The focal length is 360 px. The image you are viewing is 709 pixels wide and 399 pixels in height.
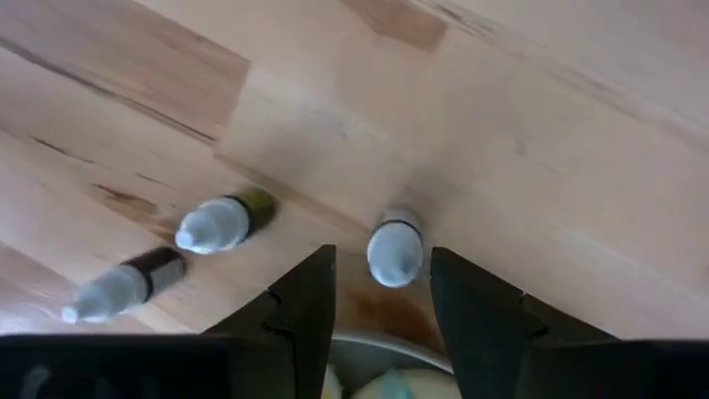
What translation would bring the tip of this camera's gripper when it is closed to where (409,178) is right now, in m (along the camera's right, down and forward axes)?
(0.010, -0.028, 0.030)

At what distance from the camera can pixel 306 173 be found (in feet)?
0.479

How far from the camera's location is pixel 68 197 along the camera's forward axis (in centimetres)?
16.6

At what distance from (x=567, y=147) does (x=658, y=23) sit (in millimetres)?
48

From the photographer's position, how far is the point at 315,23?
0.447 ft

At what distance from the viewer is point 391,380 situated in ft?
0.437

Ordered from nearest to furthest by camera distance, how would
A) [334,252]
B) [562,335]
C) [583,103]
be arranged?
[562,335], [334,252], [583,103]

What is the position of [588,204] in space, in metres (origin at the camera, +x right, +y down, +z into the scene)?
(0.085, 0.001, 0.131)

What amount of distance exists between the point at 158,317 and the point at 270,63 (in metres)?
0.127

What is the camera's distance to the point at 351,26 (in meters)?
0.134

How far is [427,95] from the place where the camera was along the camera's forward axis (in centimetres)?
13.4

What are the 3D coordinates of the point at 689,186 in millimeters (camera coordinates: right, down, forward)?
(117, -6, 125)

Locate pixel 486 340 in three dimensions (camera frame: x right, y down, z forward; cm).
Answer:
(2.6, 2.8, 7.3)

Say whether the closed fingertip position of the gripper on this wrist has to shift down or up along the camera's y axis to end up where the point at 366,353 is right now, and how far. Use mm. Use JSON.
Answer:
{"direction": "down", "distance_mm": 38}

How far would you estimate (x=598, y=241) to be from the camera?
132 mm

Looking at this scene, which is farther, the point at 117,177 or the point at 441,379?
the point at 117,177

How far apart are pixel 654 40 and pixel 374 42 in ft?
0.310

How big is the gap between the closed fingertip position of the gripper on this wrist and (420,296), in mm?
45

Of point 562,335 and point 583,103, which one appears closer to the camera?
point 562,335

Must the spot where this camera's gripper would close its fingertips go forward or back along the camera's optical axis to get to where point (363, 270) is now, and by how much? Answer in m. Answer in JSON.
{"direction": "forward", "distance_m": 0.039}

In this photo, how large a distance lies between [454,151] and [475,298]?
72 millimetres

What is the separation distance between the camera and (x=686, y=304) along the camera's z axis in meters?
0.131

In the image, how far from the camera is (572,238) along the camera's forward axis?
0.439 feet

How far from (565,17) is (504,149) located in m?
0.048

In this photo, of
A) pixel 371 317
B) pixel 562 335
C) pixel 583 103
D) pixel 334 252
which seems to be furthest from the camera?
pixel 371 317

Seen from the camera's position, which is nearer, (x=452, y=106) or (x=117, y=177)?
(x=452, y=106)

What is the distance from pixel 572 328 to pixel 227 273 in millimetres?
136
